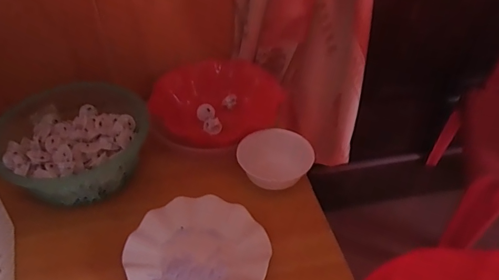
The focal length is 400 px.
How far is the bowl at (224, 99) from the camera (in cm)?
74.2
